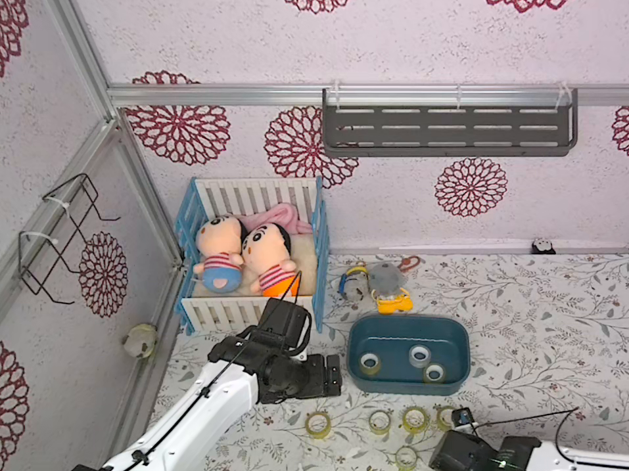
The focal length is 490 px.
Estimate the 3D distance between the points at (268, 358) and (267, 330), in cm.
7.8
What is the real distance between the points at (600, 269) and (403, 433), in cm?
66.3
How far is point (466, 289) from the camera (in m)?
1.176
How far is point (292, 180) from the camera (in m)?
1.111
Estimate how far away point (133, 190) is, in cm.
109.1
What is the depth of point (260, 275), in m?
1.052
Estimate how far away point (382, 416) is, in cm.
94.8
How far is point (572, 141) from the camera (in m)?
0.933
